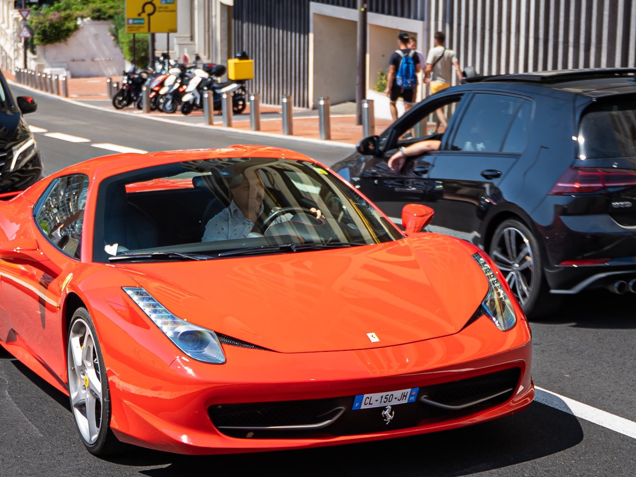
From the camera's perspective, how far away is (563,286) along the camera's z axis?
8.10 meters

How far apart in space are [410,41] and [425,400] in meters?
19.6

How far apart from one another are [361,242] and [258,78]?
37.1m

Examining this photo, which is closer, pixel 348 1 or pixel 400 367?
pixel 400 367

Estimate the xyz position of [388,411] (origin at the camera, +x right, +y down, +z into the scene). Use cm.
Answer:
(29, 72, 525)

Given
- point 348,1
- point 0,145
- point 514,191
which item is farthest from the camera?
point 348,1

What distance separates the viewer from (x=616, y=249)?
26.1 feet

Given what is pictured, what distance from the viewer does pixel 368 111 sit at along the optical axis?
78.0ft

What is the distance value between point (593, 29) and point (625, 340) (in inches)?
678

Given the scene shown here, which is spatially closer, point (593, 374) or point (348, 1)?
point (593, 374)

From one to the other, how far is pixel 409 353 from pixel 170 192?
178 cm

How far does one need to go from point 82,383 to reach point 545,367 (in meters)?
2.78

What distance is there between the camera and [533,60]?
26.2m

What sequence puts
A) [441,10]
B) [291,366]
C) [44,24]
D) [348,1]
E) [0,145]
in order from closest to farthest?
1. [291,366]
2. [0,145]
3. [441,10]
4. [348,1]
5. [44,24]

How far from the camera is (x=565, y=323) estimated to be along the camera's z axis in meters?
8.37

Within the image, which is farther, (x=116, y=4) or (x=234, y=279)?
(x=116, y=4)

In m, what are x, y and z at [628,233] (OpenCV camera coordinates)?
(1.93, -0.03, 7.96)

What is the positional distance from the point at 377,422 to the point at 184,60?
1447 inches

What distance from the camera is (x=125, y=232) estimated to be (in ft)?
20.4

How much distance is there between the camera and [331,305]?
217 inches

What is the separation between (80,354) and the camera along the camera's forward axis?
19.5 ft

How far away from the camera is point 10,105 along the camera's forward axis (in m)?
13.4

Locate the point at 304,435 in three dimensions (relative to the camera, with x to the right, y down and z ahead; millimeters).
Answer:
(-58, 819, 5222)
